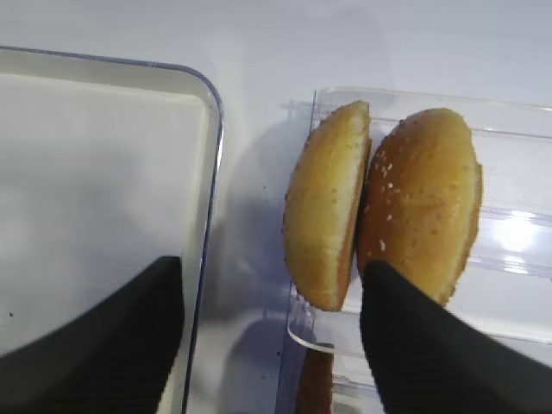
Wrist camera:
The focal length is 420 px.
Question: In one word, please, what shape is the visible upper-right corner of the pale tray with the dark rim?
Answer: Rounded

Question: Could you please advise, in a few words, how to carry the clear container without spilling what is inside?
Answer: Keep it level and steady.

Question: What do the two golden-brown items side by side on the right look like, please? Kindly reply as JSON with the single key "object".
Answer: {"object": "bread pieces"}

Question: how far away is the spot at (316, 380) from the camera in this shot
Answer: About 18.2 centimeters.

